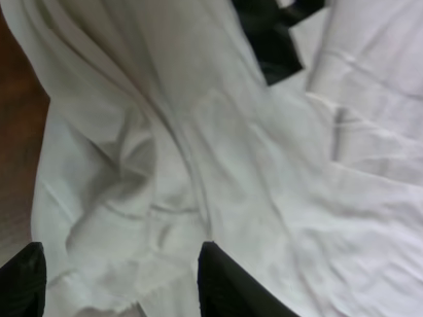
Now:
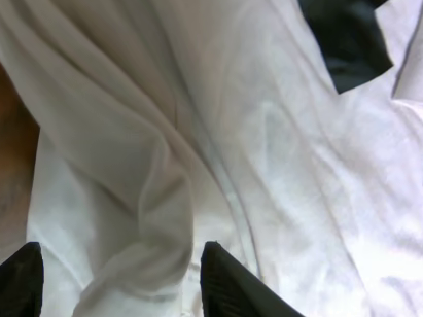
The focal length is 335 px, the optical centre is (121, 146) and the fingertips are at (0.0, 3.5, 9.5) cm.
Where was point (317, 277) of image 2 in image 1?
[251, 222]
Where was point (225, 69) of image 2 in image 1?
[185, 64]
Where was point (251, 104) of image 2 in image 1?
[203, 90]
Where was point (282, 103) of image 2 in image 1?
[225, 91]
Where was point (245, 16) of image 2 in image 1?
[200, 29]
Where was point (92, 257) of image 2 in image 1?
[83, 200]
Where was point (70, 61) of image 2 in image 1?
[76, 52]
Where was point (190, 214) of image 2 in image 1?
[156, 164]
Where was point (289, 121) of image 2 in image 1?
[231, 105]
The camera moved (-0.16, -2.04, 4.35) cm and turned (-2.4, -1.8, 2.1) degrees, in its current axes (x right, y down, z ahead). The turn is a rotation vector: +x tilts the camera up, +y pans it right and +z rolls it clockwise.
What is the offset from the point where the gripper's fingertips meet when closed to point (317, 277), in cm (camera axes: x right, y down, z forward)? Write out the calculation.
Same point in image 1: (251, 222)
Lens distortion: small
Corrected for the turn = (251, 222) rotated by (2.4, 1.8, -2.1) degrees = (265, 203)
Shift in y = 203 - 277 = -74 px
Pixels from centre = 203 - 146 = 57 px
Depth = (focal length * move down - pixels from centre * move ahead) / shift = (335 * (-2.04) - 57 * 4.35) / (-74) = (-683.4 - 247.95) / (-74) = -931.35 / (-74) = 12.6 cm
Right of the camera = (x - centre x) * depth / focal length = (317 - 121) * 12.6 / 335 = 7.4 cm
Down from the camera = (y - centre y) * depth / focal length = (277 - 146) * 12.6 / 335 = 4.9 cm
Offset = (right, down, depth) - fingertips = (7.4, 4.9, 12.6) - (0.0, 3.5, 9.5) = (7.4, 1.4, 3.1) cm
If I closed now, would that point be between the fingertips? no
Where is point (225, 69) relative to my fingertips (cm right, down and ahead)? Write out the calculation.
Same point in image 1: (185, 64)
Lens distortion: small
Corrected for the turn = (185, 64) rotated by (2.4, 1.8, -2.1) degrees = (193, 46)
Shift in x = 193 - 225 = -32 px
Pixels from centre = 193 - 121 = 72 px
Depth = (focal length * move right - pixels from centre * move ahead) / shift = (335 * (-0.16) - 72 * 4.35) / (-32) = (-53.6 - 313.2) / (-32) = -366.8 / (-32) = 11.5 cm
Right of the camera = (x - centre x) * depth / focal length = (225 - 121) * 11.5 / 335 = 3.6 cm
Down from the camera = (y - centre y) * depth / focal length = (69 - 146) * 11.5 / 335 = -2.6 cm
Offset = (right, down, depth) - fingertips = (3.6, -2.6, 11.5) - (0.0, 3.5, 9.5) = (3.6, -6.1, 2.0) cm
If I closed now, would that point be between the fingertips? no
